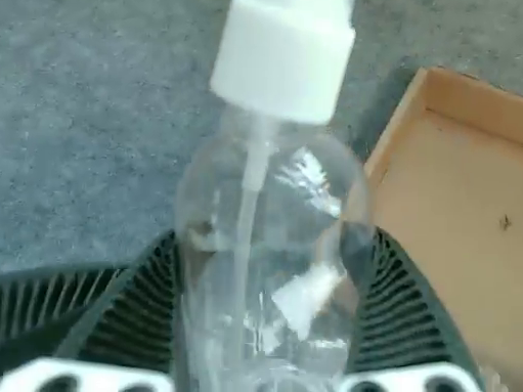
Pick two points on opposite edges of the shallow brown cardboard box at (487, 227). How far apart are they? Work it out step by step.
Physical span ≈ 15.5 cm
Opposite edges: (487, 85), (487, 362)
Span in the image = 362 - 85 = 277 px
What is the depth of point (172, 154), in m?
0.33
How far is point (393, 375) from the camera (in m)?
0.08
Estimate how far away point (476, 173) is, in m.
0.29
